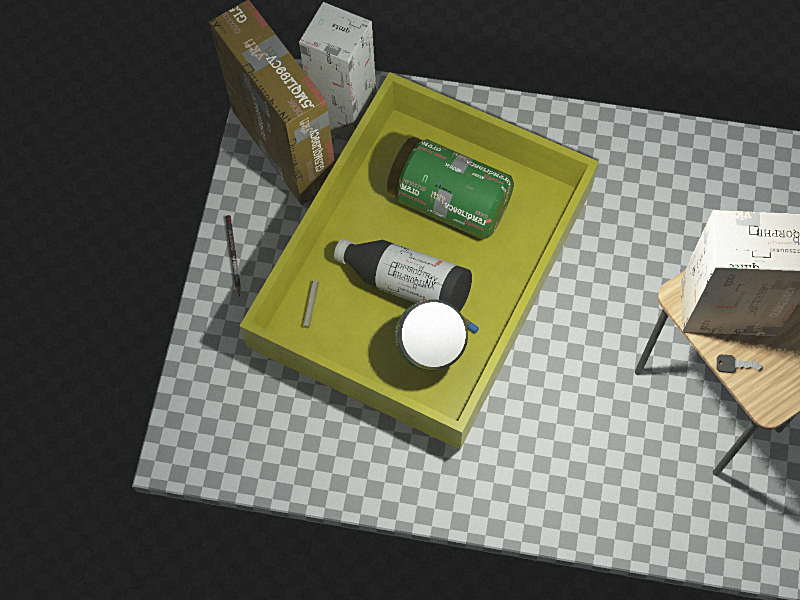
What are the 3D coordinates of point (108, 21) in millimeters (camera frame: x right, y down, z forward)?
(-593, -567, 2649)

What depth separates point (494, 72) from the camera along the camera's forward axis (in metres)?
2.588

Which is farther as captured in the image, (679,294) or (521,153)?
(521,153)

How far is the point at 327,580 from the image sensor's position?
87.09 inches

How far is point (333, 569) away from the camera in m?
2.219

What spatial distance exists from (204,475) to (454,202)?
458mm

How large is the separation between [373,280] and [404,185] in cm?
12.8

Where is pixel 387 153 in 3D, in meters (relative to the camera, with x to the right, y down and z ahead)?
(-0.017, -0.197, 1.748)

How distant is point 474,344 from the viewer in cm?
164.2

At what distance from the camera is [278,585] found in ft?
7.252

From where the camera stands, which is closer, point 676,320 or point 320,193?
point 676,320

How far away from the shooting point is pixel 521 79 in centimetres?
258.0

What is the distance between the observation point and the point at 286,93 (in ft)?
5.053

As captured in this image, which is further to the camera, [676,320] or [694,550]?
[694,550]

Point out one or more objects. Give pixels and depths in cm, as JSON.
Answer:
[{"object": "pencil", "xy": [233, 253], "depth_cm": 169.1}, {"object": "box", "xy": [274, 100], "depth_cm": 153.7}]

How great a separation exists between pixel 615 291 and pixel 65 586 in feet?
3.688

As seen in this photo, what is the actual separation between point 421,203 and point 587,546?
472 millimetres

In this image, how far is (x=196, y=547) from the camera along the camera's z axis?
2237mm
